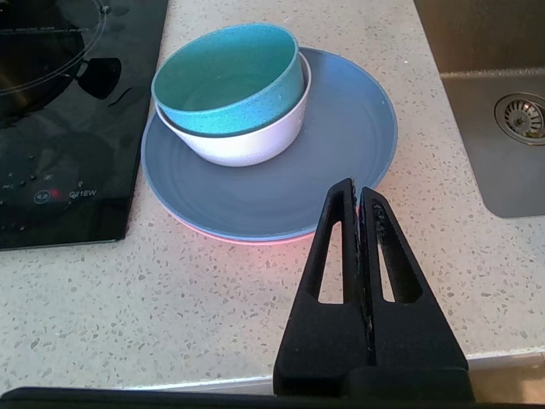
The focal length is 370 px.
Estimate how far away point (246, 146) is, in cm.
28.4
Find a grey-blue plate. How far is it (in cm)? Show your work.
Location: (252, 203)
Opposite edges: (163, 205), (390, 102)
Span in the image = √((390 - 163)² + (205 - 102)²) = 249 px
Physical span ≈ 19.4 cm
Distance from the camera = focal length × physical span / span in the image = 370 × 19.4 / 249 = 28.8 cm
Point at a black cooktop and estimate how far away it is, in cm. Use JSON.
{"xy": [55, 57], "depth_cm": 39.1}
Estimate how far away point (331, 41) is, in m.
0.40
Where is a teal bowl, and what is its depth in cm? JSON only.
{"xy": [227, 87], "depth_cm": 33.1}
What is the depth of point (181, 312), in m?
0.27
